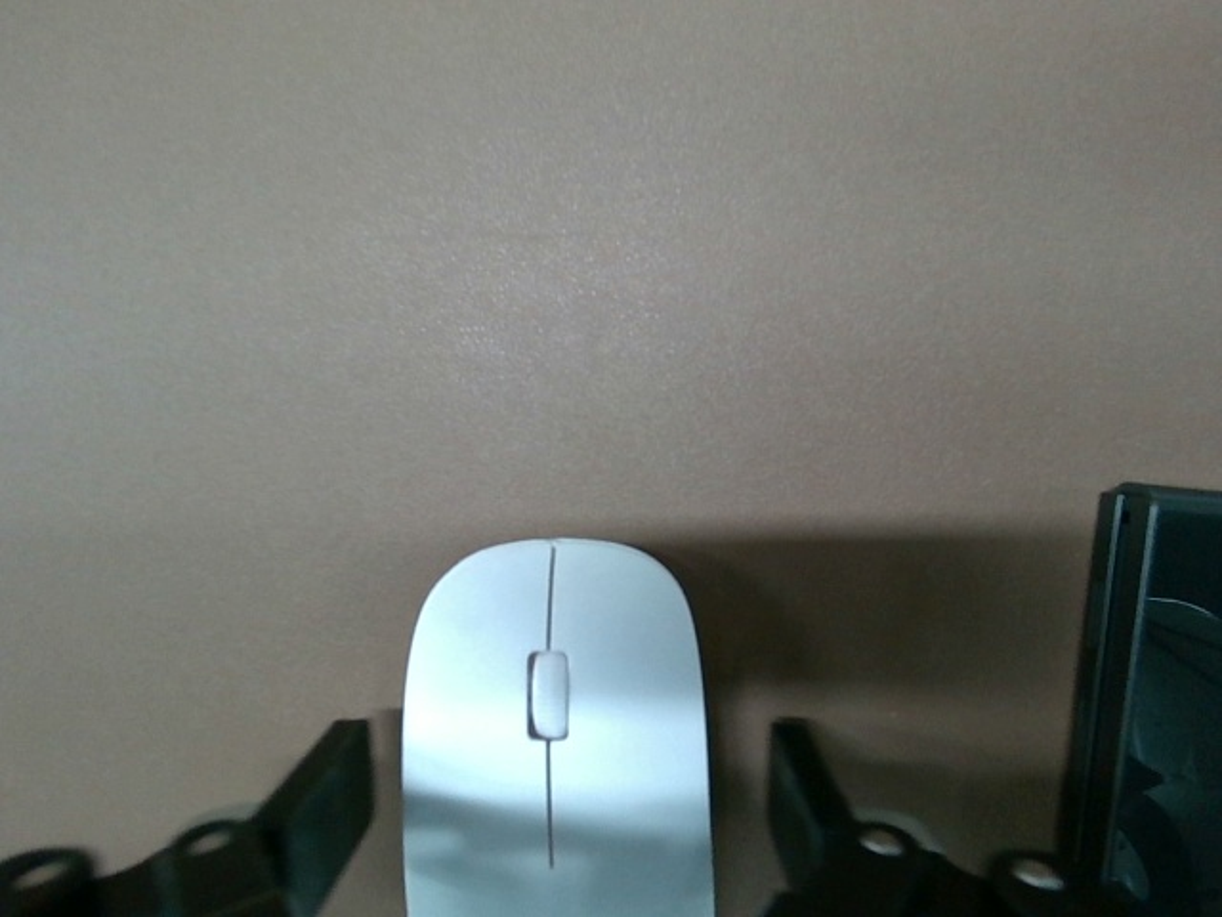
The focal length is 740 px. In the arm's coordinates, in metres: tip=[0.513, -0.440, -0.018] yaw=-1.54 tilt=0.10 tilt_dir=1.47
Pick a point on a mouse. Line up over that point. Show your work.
Mouse: at (558, 734)
Where the gripper would land: (570, 746)
Gap right in the picture ≈ 0.002 m
Gap up in the picture ≈ 0.014 m
Picture right, in the arm's axes = (cos(yaw), sin(yaw)) = (cos(-1.54), sin(-1.54)) = (0.031, -1.000)
Picture up, in the arm's axes = (-sin(yaw), cos(yaw)) = (1.000, 0.031)
Move = gap right · picture right + gap up · picture up = 0.002 · (0.031, -1.000) + 0.014 · (1.000, 0.031) = (0.014, -0.002) m
Target = tip + move = (0.513, -0.440) + (0.014, -0.002) = (0.527, -0.442) m
Length of the move = √(0.014² + (-0.002)²) = 0.014 m
Lined up before moving (within 0.02 m)? 0.014 < 0.02, so yes
